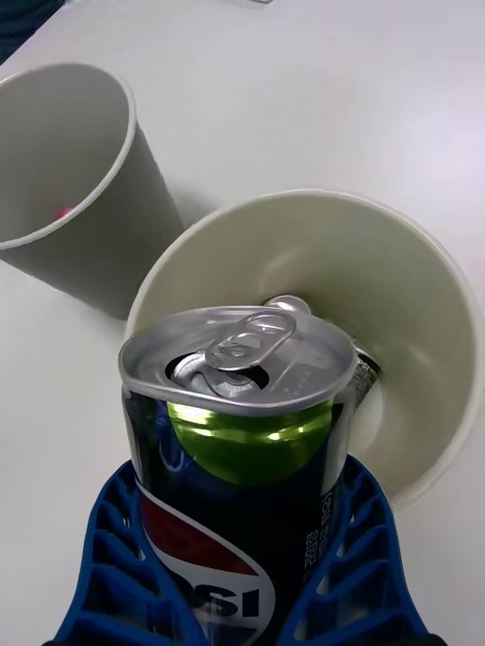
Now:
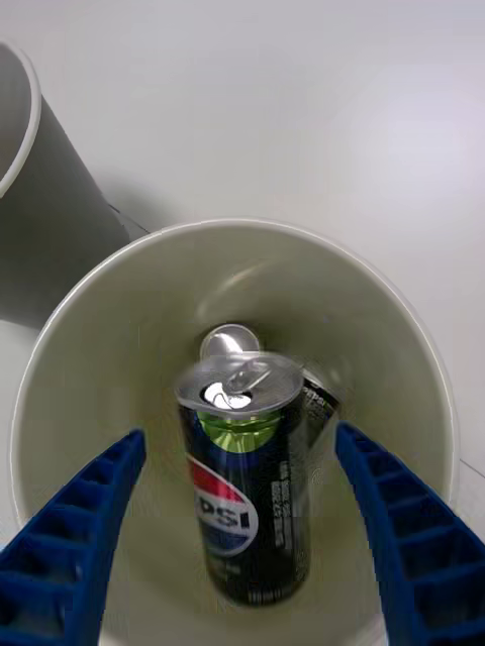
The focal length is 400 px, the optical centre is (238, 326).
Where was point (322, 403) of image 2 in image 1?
[367, 367]
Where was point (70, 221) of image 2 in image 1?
[151, 212]
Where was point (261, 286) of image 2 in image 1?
[313, 255]
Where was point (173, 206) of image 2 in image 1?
[226, 208]
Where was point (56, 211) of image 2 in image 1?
[142, 202]
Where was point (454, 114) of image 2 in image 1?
out of view
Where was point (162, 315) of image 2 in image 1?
[230, 282]
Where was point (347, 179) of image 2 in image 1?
[382, 178]
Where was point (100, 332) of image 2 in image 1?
[185, 289]
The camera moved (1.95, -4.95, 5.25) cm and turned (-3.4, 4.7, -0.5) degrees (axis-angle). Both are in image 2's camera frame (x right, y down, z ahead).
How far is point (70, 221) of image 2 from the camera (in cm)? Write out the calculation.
In image 1: (151, 212)
Lens distortion: small
Corrected for the turn = (151, 212) rotated by (3.4, -4.7, 0.5) degrees = (115, 182)
Parallax in x = 115 − 70 = 45 px
Pixels from centre = 115 − 238 = -123 px
Depth = (focal length × move right − pixels from centre × move ahead) / parallax = (400 × 1.95 − (-123) × 5.25) / 45 = (780 − (-645.75)) / 45 = 1425.75 / 45 = 31.7 cm
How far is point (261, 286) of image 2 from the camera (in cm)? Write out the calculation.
In image 1: (313, 255)
Lens distortion: small
Corrected for the turn = (313, 255) rotated by (3.4, -4.7, 0.5) degrees = (281, 232)
Parallax in y = 232 − 286 = -54 px
Pixels from centre = 232 − 326 = -94 px
Depth = (focal length × move down − pixels from centre × move ahead) / parallax = (400 × (-4.95) − (-94) × 5.25) / (-54) = (-1980 − (-493.5)) / (-54) = -1486.5 / (-54) = 27.5 cm
